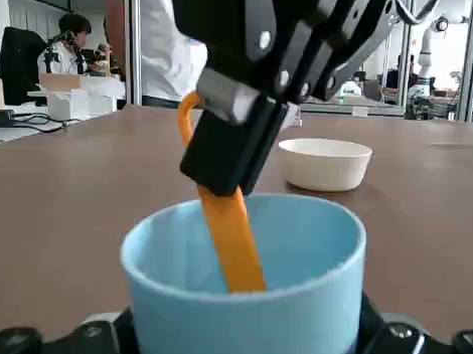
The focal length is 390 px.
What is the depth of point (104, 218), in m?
0.35
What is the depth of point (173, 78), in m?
1.50
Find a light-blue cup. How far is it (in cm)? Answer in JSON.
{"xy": [248, 312], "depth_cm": 8.6}
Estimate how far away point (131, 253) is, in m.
0.11
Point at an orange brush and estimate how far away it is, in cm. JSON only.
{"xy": [229, 236], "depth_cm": 13.8}
